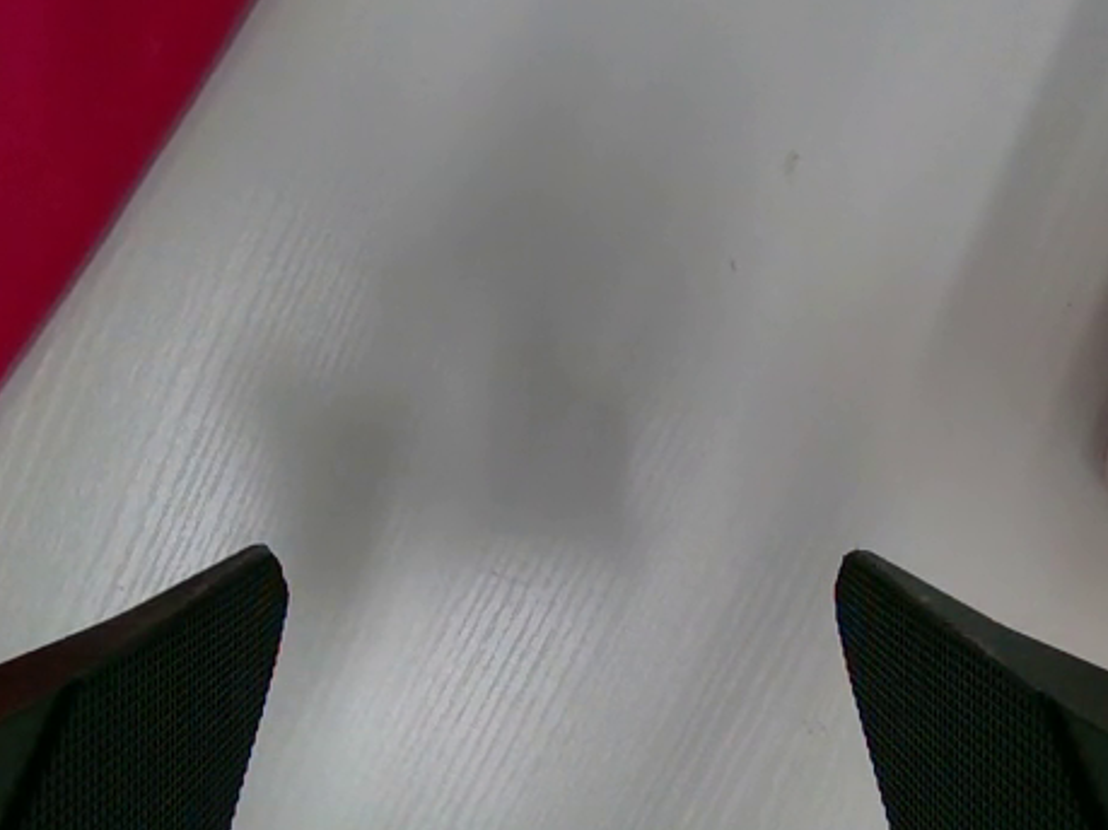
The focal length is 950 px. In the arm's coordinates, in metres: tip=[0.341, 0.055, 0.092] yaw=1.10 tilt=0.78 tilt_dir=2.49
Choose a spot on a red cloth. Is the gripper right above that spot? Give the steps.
Red cloth: at (6, 37)
Where the gripper would land: (502, 497)
Offset right in the picture ≈ -0.099 m
Offset up in the picture ≈ 0.095 m
Picture right, in the arm's axes = (cos(yaw), sin(yaw)) = (cos(1.10), sin(1.10)) = (0.454, 0.891)
Picture up, in the arm's axes = (-sin(yaw), cos(yaw)) = (-0.891, 0.454)
Move = offset right × picture right + offset up × picture up = -0.099 × (0.454, 0.891) + 0.095 × (-0.891, 0.454) = (-0.130, -0.045) m
New position = tip + move = (0.341, 0.055) + (-0.130, -0.045) = (0.211, 0.010) m
Length of the move = √((-0.130)² + (-0.045)²) = 0.138 m
Lined up (within 0.02 m)? 0.138 ≥ 0.02, so no
